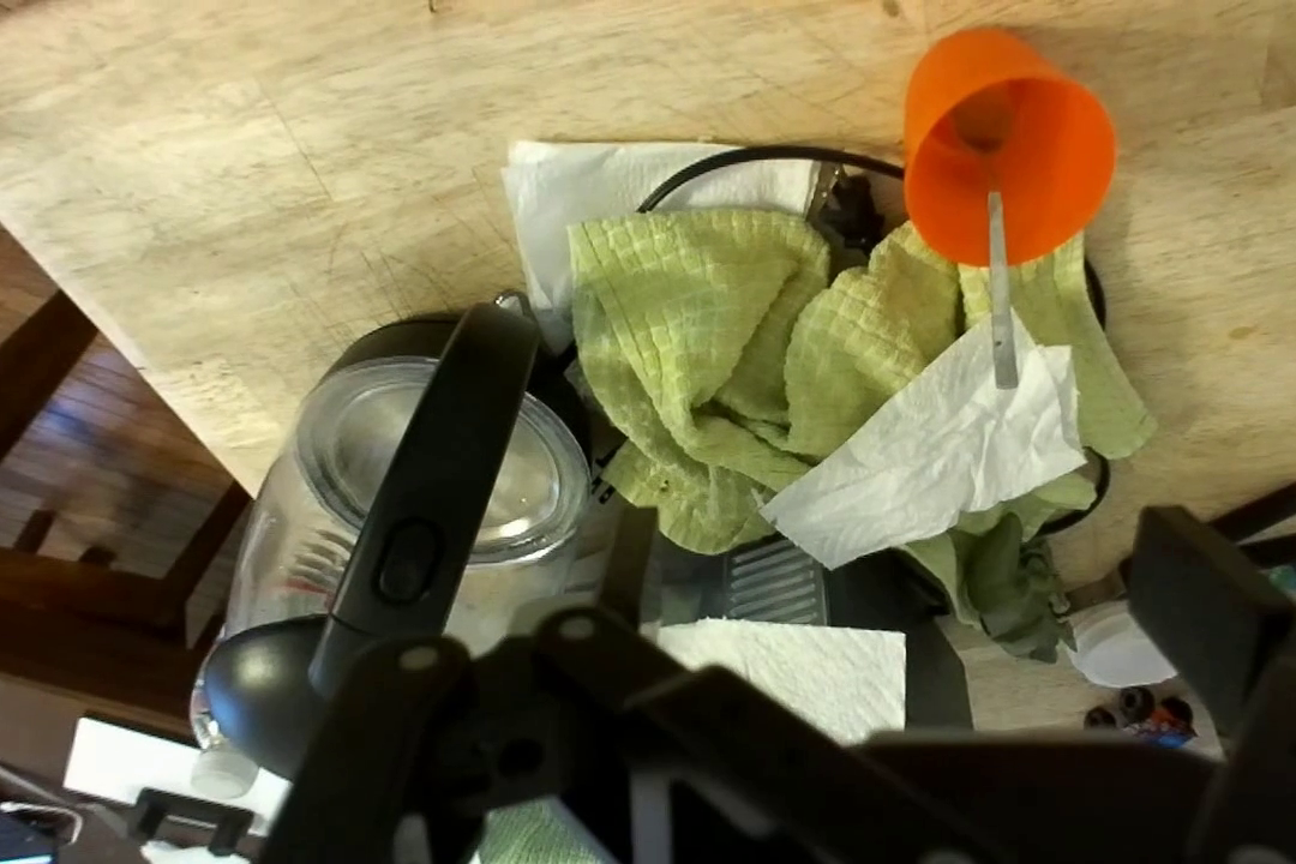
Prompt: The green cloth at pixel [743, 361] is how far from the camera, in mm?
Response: 436 mm

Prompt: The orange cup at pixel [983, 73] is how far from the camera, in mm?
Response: 318 mm

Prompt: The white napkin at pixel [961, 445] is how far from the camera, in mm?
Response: 430 mm

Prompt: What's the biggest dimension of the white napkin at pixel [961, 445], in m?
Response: 0.157 m

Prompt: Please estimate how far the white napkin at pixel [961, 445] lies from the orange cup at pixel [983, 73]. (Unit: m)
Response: 0.177 m

